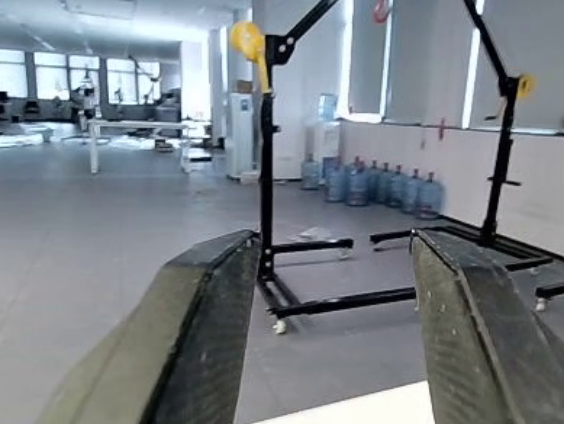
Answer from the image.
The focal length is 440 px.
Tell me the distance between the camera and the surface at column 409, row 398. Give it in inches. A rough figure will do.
18 inches.
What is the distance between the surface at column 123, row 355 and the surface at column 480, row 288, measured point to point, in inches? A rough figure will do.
2 inches.
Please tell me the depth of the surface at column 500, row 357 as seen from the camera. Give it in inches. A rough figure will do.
2 inches.
